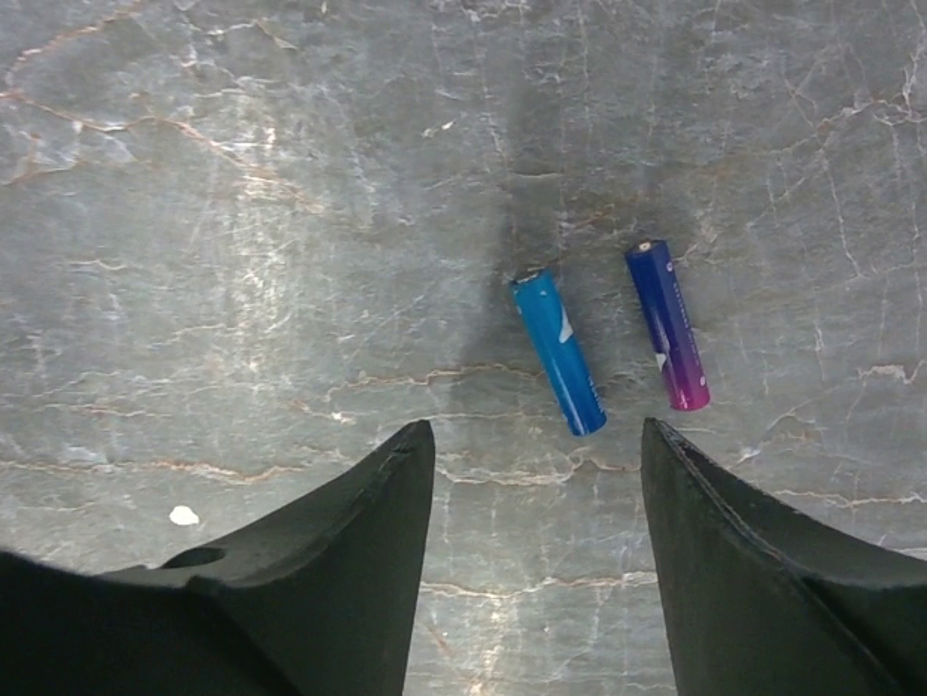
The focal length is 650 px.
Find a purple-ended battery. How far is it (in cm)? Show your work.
Position in the image: (668, 324)
Edges: (643, 241), (694, 408)
Size in pixels = √((694 − 643)² + (408 − 241)²) = 175 px
Real size ≈ 4.4 cm
Distance from the camera = focal length × real size / size in pixels = 650 × 4.4 / 175 = 16.3 cm
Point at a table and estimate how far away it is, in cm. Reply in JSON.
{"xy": [139, 179], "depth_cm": 14.4}
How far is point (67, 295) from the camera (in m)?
0.153
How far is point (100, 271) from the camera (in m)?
0.152
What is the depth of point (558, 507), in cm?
18.2
